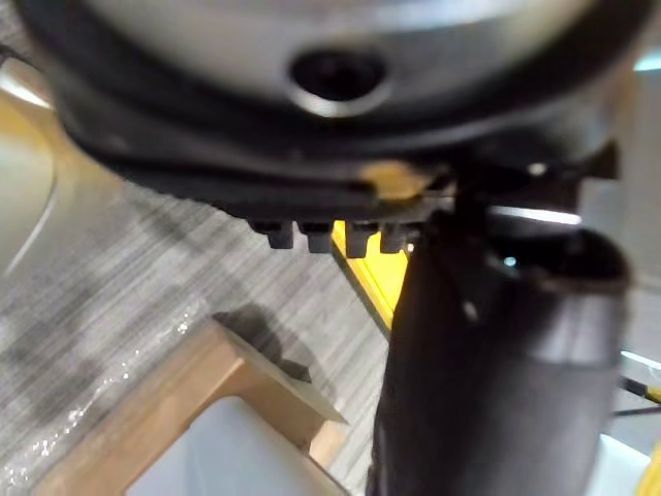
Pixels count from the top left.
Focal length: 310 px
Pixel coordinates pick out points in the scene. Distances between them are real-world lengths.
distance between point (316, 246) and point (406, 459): 0.086m
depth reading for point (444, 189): 0.061m
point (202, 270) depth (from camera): 0.697m
